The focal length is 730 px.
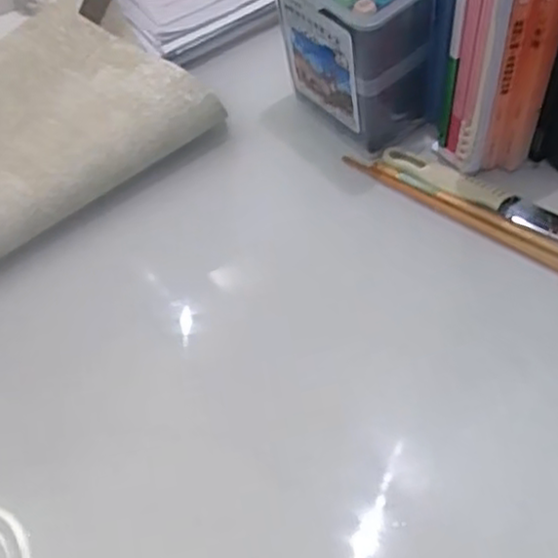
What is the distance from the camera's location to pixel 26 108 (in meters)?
0.59

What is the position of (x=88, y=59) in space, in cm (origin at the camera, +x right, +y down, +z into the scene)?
(-16.0, -18.4, 61.0)

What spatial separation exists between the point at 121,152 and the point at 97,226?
0.06 meters

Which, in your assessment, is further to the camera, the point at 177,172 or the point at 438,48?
the point at 177,172

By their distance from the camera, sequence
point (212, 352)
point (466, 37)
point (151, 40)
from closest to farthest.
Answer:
point (466, 37) → point (212, 352) → point (151, 40)

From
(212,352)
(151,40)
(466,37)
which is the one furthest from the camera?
(151,40)

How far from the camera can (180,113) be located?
57.6 centimetres

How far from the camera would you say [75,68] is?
61.0 cm

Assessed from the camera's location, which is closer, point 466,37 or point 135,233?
point 466,37

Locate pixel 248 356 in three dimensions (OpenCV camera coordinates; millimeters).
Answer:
(-23, 58, 563)

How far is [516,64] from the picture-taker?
49.7cm

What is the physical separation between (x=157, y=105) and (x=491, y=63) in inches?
10.08

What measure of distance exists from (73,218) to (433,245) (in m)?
0.28

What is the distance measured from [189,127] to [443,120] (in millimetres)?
207

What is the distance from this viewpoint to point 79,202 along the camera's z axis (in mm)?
571

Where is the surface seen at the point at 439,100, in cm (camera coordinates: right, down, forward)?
(12.9, -14.3, 57.8)

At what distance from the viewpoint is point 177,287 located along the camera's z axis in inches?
21.80

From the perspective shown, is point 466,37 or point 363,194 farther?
point 363,194

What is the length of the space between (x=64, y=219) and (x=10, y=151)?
6.8 cm

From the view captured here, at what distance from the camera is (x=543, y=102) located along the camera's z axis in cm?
53.9

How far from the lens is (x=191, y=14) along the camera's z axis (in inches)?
26.75

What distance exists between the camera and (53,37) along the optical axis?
616 mm

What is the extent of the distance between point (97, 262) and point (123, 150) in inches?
3.48
